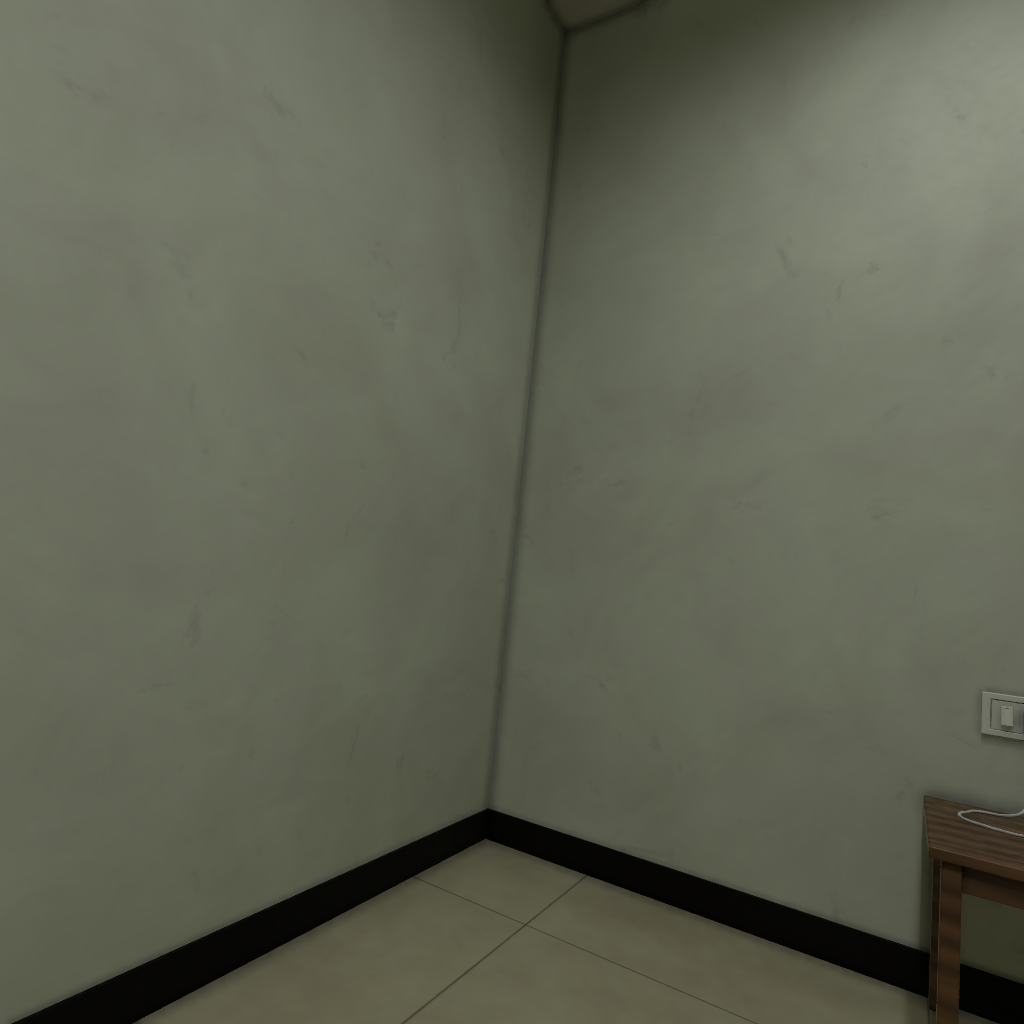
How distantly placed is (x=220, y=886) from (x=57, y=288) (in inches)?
42.45

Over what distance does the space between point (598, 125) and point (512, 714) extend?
1.941 m

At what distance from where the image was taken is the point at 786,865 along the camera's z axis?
1553 millimetres

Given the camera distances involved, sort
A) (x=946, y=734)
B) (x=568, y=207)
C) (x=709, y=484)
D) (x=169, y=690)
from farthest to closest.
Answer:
(x=568, y=207), (x=709, y=484), (x=946, y=734), (x=169, y=690)

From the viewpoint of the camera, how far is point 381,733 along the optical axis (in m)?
1.577

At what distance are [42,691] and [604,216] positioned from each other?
76.15 inches

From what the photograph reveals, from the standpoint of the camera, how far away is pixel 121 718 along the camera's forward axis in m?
1.051

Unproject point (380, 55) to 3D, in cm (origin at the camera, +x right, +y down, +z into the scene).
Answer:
(-30.8, -106.7, 150.3)

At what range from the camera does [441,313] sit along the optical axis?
1725 millimetres

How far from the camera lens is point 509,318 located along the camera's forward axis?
6.608ft

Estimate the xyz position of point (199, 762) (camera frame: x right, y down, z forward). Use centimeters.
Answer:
(-56.9, 45.6, 117.0)

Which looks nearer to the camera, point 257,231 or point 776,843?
point 257,231

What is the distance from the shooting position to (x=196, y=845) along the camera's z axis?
1170 mm

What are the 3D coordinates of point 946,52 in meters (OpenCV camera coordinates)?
(1.096, -1.159, 1.621)

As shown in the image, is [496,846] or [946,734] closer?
[946,734]

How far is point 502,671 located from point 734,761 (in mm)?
728

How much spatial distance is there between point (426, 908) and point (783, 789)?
0.911 meters

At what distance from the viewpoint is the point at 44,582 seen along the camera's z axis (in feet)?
3.120

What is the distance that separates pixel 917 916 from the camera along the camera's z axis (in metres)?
1.409

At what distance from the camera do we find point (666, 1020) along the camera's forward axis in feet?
3.993

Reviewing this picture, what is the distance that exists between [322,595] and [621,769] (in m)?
0.979

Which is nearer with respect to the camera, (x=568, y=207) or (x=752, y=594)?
(x=752, y=594)

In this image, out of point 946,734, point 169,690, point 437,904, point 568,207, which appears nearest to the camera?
point 169,690
